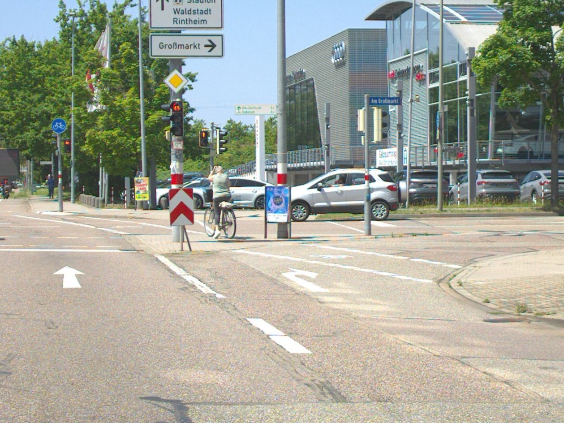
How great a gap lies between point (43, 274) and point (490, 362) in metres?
11.7

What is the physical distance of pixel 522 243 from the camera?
33.3m

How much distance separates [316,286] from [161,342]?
26.6ft

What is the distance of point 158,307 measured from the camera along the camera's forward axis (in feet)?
59.5

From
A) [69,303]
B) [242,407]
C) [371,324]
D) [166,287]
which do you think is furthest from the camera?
[166,287]

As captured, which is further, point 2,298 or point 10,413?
point 2,298

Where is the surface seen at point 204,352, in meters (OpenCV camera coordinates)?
(-0.69, 1.24, 13.57)

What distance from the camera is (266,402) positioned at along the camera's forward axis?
1076 centimetres

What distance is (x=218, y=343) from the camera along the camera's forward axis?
46.6 feet

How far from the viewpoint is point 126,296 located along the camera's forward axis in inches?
764

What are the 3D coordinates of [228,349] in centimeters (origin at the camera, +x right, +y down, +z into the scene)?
(-48, 123, 1386)

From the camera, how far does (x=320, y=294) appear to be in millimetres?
20988

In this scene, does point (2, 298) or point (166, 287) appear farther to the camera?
point (166, 287)

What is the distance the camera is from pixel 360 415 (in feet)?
33.5

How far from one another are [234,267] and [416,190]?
23.3m

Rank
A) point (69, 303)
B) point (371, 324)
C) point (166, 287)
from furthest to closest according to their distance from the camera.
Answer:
point (166, 287), point (69, 303), point (371, 324)

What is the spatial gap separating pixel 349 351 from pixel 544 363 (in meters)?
1.73

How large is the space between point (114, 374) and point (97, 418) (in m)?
2.10

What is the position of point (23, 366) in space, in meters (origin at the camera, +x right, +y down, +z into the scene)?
(-2.10, 1.25, 12.52)

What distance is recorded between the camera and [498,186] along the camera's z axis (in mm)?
57960

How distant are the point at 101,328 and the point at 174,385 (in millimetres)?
4200

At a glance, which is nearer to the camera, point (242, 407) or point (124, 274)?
point (242, 407)

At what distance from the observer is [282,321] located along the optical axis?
54.2 ft
